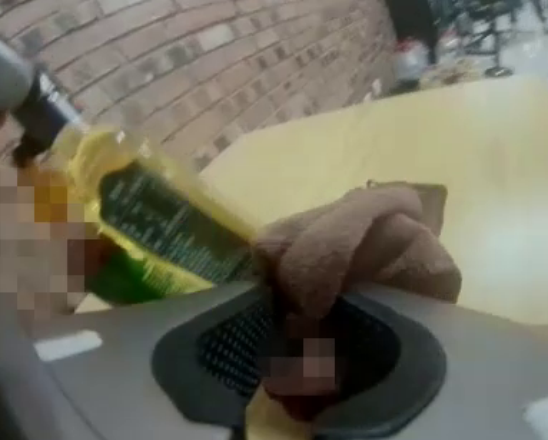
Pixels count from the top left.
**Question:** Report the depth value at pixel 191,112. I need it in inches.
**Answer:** Estimated at 17.9 in.

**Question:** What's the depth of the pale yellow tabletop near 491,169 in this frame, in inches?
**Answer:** I'd say 4.5 in.

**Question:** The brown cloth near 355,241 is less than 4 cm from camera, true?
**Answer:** no

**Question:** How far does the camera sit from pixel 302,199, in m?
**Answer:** Looks like 0.228 m.

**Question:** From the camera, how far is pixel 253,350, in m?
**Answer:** I'd estimate 0.092 m.

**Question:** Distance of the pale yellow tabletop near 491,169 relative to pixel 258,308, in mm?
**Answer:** The distance is about 186 mm.

